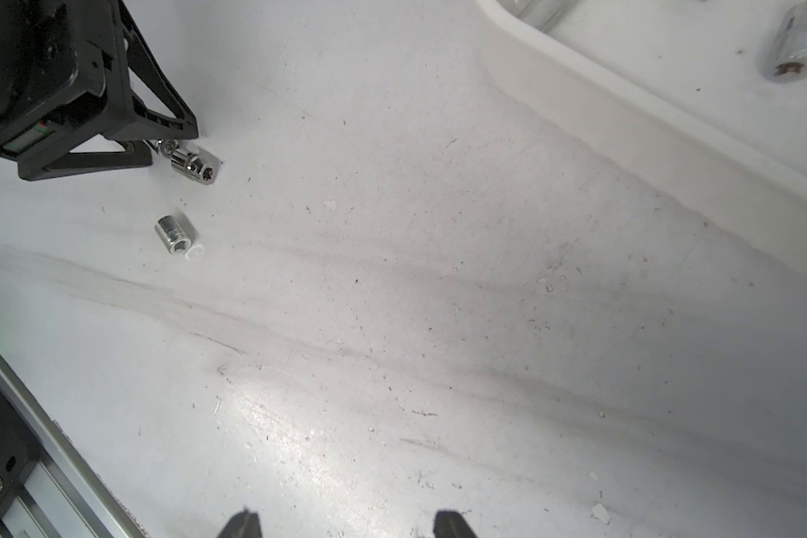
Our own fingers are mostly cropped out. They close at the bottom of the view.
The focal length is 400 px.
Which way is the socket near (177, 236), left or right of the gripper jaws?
left
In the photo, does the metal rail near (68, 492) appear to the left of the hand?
yes
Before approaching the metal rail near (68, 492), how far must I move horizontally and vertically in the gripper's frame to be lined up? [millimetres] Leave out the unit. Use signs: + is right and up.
[-193, -141]
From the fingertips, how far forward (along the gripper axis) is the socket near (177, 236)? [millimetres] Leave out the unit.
187
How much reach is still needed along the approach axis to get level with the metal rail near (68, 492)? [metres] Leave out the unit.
0.13
